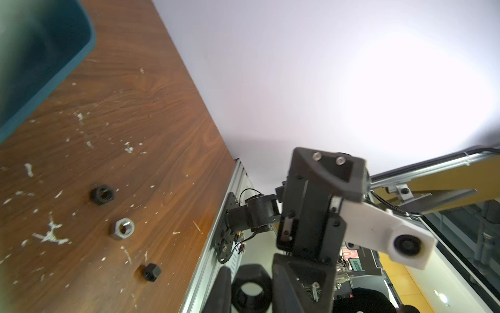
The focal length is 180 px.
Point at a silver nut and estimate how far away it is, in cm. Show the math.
Position in the image: (123, 229)
Endpoints: (116, 221), (128, 236)
Span in the image = sqrt((128 - 116)**2 + (236 - 221)**2) = 19 px
Real span ~ 2.5 cm
Distance from the camera = focal length * real span / span in the image = 180 * 2.5 / 19 = 23.7 cm
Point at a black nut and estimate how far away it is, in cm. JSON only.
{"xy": [251, 290], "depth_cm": 8.4}
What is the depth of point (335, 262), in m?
0.167
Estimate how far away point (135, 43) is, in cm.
37.3
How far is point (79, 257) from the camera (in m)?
0.189
